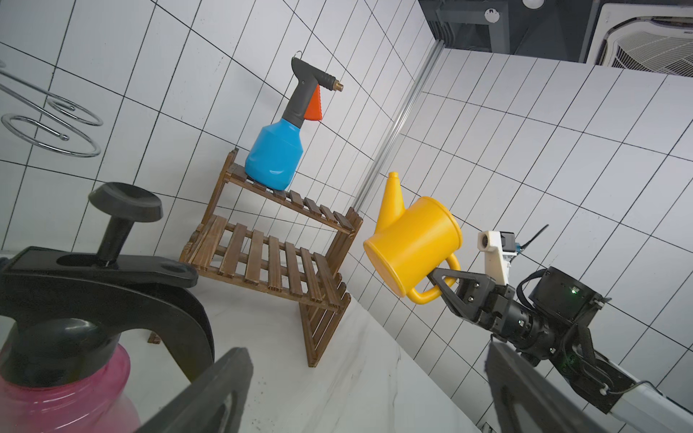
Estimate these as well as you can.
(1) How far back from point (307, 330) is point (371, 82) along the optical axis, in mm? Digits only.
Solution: 203
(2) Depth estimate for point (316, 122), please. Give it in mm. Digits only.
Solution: 713
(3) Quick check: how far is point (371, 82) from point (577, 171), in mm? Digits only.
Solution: 612
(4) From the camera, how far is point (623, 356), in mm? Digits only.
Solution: 527
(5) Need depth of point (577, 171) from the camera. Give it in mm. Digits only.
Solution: 616
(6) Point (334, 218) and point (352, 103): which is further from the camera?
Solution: point (352, 103)
